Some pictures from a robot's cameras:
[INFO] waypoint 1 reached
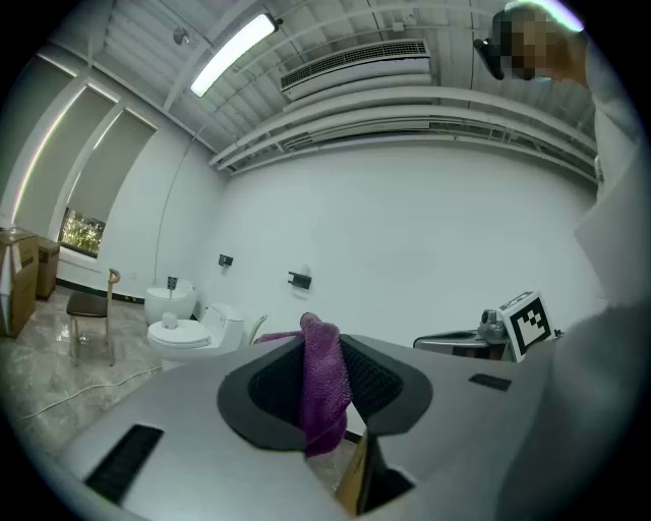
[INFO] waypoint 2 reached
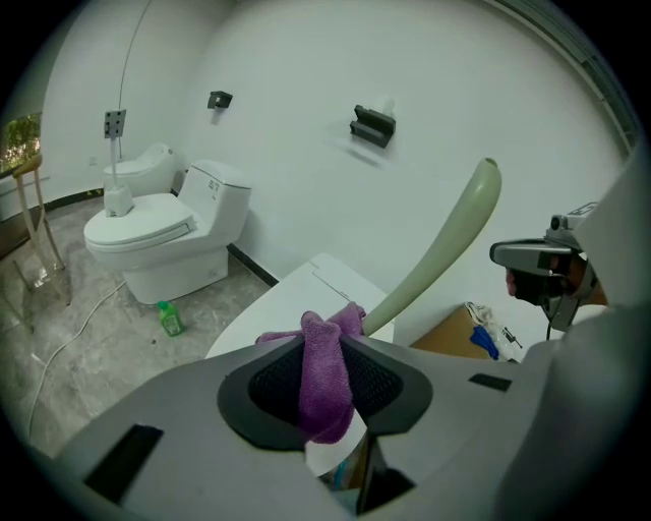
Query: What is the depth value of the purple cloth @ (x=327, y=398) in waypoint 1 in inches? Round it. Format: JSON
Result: {"result_in": 3}
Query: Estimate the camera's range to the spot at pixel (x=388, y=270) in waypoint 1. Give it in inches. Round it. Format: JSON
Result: {"result_in": 38}
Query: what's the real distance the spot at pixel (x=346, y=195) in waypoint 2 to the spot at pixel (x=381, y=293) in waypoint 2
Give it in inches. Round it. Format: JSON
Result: {"result_in": 18}
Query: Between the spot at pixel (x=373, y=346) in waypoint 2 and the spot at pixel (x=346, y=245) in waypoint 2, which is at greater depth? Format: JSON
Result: {"result": "spot at pixel (x=346, y=245) in waypoint 2"}
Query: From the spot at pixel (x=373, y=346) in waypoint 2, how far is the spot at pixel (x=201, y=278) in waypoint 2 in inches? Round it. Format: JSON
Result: {"result_in": 40}
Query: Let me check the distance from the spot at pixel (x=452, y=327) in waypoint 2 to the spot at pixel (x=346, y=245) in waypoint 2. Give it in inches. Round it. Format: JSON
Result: {"result_in": 26}
